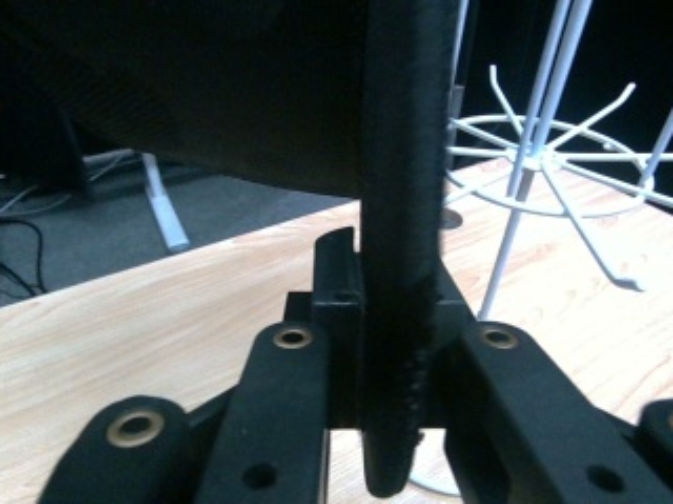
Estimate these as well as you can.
The photo places the spot at (135, 257) at a depth of 136.7 centimetres.
From where the picture was taken, the spot at (488, 240) is about 51.1 centimetres away.
Between the spot at (22, 437) and the spot at (467, 276), the nearer to the camera turns out to be the spot at (22, 437).
The actual distance between the spot at (598, 471) and the spot at (22, 437) is close to 37.6 centimetres.
Going straight from the spot at (131, 198) to the spot at (135, 257) covers 36.0 centimetres.
The camera is separated from the spot at (173, 181) by 173.5 centimetres.
The z-distance from the camera to the spot at (131, 198) is 162.8 centimetres.
